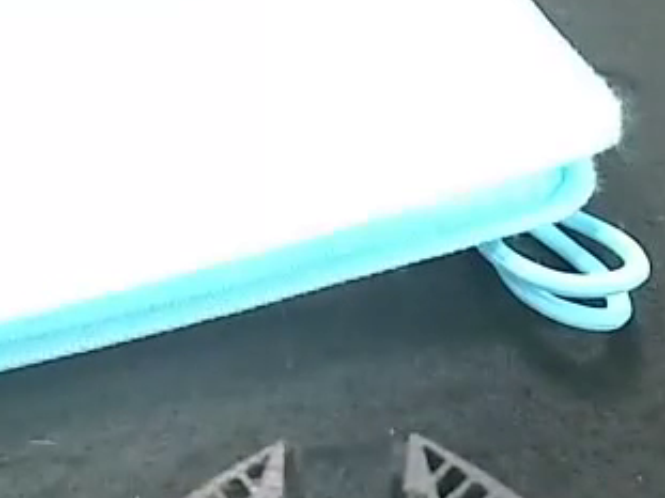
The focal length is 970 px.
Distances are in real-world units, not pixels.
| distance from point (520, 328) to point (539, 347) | 0.8 centimetres |
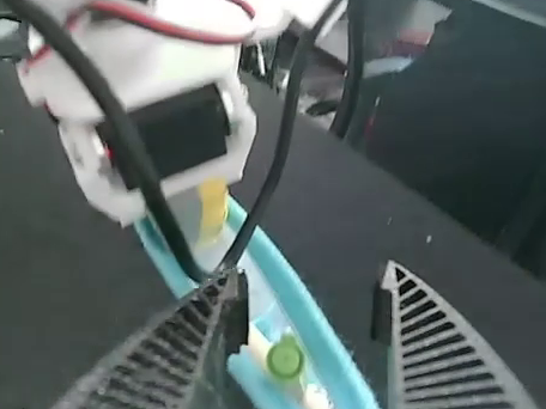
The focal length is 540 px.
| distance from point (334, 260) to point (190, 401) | 36.1 centimetres |
